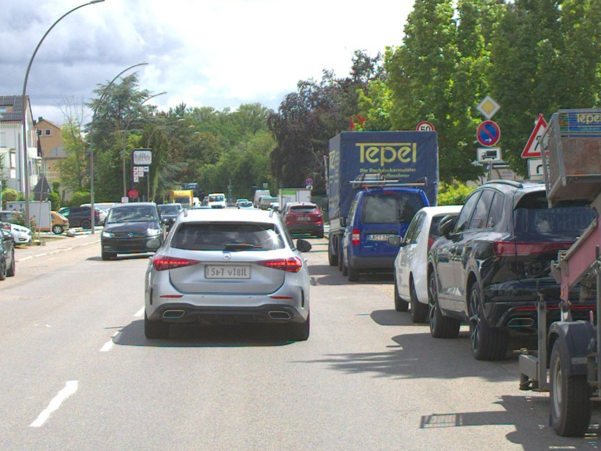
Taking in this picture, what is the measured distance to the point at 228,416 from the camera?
503 inches

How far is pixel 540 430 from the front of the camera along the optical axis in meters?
12.0

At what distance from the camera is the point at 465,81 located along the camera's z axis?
61.2 metres

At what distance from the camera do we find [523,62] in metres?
52.6

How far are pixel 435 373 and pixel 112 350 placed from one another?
374 centimetres

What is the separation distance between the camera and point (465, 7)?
5998 centimetres

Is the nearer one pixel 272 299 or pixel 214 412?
pixel 214 412

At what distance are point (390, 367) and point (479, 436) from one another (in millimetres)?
4887

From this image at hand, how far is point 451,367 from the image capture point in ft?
54.0

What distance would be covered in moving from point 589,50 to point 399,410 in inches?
1573

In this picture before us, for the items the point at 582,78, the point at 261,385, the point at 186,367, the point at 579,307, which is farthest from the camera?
the point at 582,78

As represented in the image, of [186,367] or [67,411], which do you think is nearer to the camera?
[67,411]

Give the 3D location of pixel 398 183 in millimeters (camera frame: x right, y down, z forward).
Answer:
(1889, -803, 34334)

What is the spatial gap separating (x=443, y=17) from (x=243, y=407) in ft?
156

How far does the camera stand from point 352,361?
17179 millimetres

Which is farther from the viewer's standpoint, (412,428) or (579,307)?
(579,307)

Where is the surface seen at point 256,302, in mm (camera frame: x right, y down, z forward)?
(-454, 777, 18215)

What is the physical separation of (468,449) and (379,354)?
6.92 meters

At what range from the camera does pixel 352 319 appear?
23390mm

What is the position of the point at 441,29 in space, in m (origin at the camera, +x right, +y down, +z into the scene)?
(4.71, -6.48, 59.39)

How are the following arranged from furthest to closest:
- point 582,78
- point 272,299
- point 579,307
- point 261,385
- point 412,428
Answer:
1. point 582,78
2. point 272,299
3. point 261,385
4. point 579,307
5. point 412,428

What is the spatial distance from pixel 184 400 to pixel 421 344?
5.76m

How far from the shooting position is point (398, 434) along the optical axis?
12.0 metres
